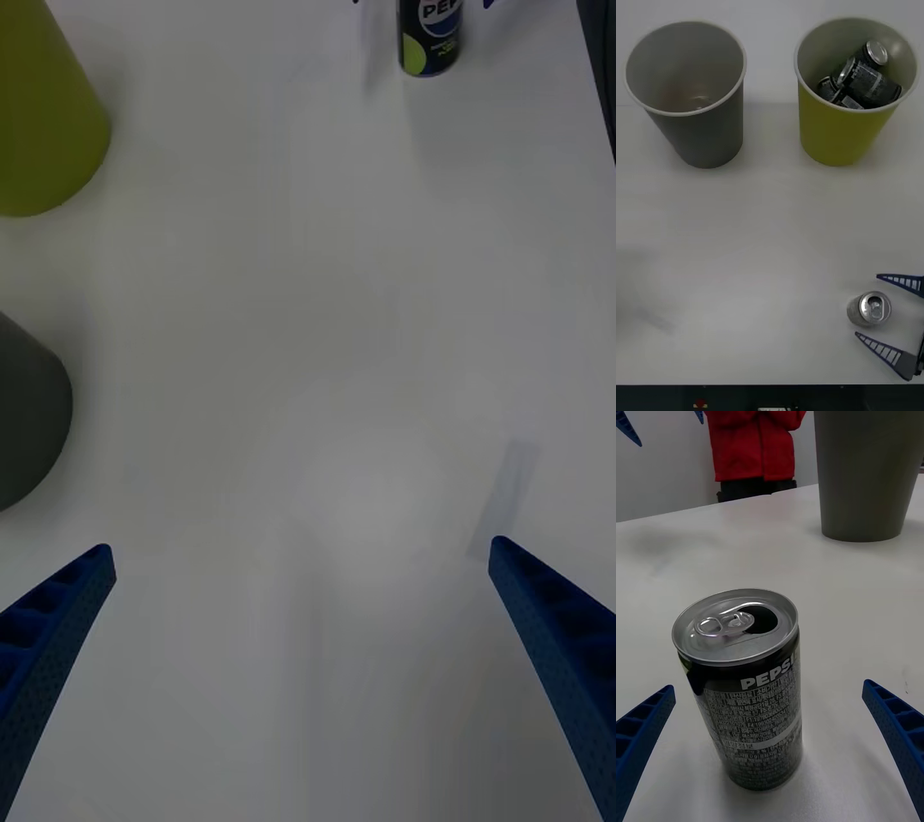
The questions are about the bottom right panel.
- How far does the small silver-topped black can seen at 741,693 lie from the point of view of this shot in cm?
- 9.2 cm
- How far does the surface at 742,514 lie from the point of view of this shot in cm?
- 73.5 cm
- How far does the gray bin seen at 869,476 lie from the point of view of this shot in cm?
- 39.4 cm
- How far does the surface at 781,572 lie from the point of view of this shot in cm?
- 38.6 cm
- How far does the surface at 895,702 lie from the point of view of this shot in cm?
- 12.3 cm
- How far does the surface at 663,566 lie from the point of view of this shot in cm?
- 44.0 cm
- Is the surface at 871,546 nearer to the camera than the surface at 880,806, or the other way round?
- the surface at 880,806
